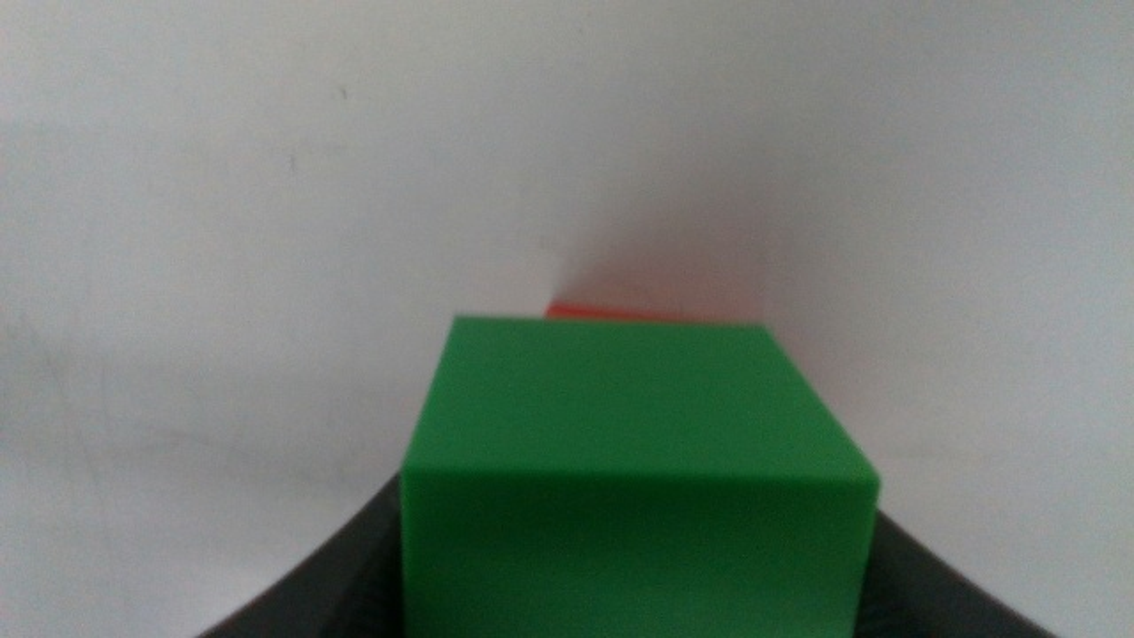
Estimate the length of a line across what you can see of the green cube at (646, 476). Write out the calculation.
True span ≈ 5.4 cm
Opposite edges: (401, 476), (876, 476)
Span in pixels = 876 - 401 = 475 px
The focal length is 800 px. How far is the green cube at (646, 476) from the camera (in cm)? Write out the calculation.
Distance = focal length * true span / span in pixels = 800 * 5.4 / 475 = 9.1 cm
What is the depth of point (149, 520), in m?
0.194
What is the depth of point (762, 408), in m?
0.109
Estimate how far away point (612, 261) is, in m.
0.173
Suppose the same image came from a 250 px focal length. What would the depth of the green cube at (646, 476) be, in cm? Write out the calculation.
Distance = focal length * true span / span in pixels = 250 * 5.4 / 475 = 2.8 cm
